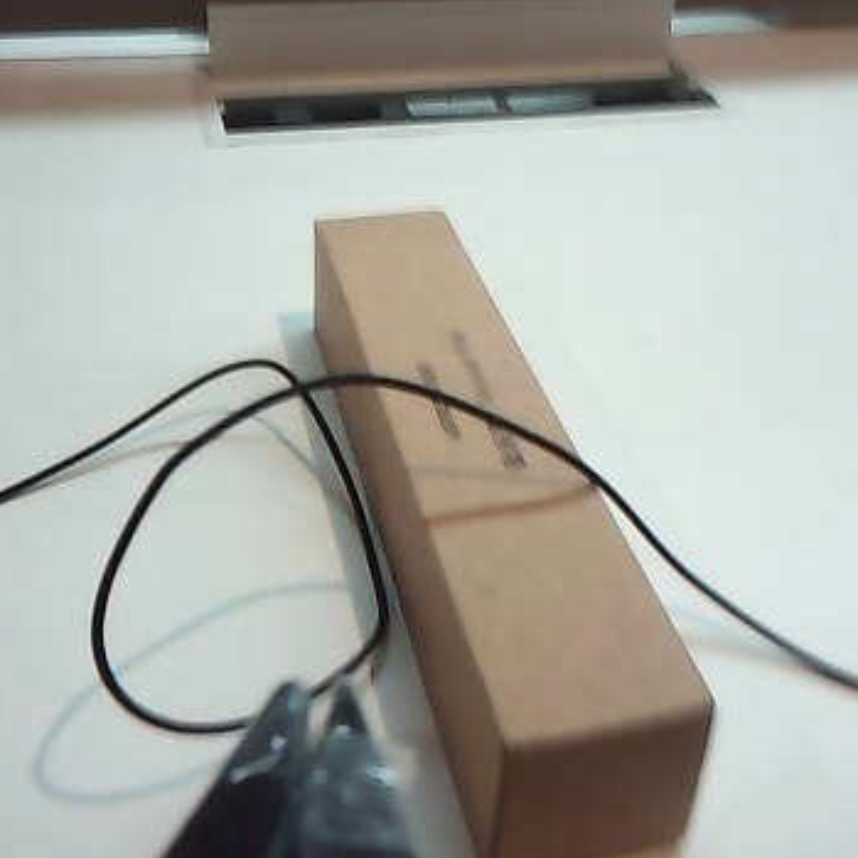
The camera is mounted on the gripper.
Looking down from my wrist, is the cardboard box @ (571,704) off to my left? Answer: No
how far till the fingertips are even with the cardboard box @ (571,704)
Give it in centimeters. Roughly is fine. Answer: 16
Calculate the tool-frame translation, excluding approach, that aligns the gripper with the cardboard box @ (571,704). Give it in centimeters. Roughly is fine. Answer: 5 to the right, 18 down
